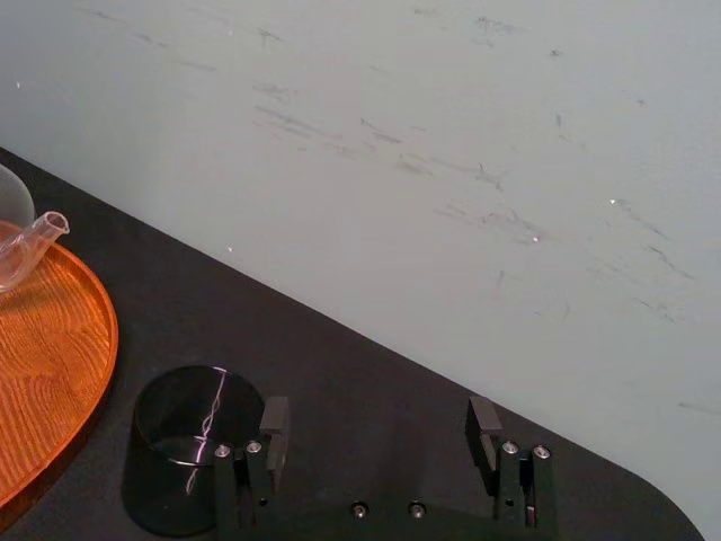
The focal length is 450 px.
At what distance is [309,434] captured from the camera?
30.6 cm

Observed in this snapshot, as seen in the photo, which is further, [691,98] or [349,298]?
[349,298]

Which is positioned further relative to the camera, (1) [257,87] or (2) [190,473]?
(1) [257,87]

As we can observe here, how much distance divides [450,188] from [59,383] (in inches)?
12.29

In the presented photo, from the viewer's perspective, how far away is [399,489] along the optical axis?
29.3cm

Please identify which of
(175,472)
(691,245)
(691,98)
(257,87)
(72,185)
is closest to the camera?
(175,472)

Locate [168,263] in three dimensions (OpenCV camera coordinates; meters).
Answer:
(-0.186, -0.013, 0.424)

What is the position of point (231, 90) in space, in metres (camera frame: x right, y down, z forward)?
(-0.120, -0.171, 0.404)

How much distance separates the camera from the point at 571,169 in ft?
1.122

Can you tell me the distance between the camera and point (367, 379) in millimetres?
381

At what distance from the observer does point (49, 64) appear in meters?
0.455

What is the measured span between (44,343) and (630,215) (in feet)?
1.406

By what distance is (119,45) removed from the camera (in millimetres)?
423

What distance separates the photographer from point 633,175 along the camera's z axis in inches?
13.02

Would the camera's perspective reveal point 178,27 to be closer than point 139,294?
No

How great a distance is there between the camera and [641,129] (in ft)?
1.046

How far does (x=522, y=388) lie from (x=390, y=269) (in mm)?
166

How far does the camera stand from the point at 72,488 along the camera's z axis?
0.731 feet

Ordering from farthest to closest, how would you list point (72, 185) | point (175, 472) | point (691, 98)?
1. point (72, 185)
2. point (691, 98)
3. point (175, 472)

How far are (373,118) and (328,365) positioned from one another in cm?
21.3

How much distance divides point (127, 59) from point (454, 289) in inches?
15.06

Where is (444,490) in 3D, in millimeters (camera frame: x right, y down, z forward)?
(56, 148, 306)

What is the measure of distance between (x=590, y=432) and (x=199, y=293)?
1.252ft
